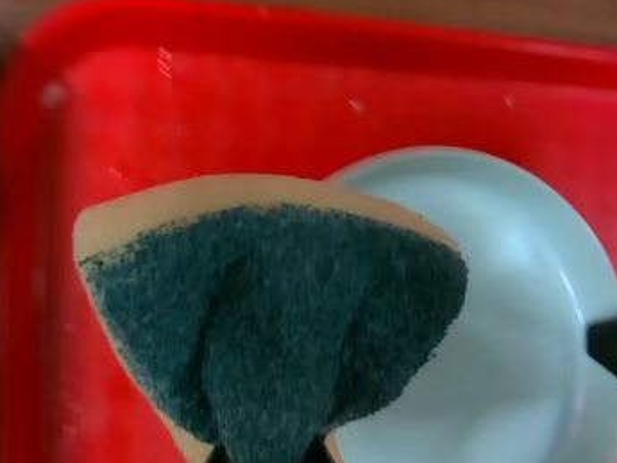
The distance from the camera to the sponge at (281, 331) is 3.3 inches.
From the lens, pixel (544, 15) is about 11.1 inches away.
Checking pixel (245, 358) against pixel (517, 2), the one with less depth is pixel (245, 358).
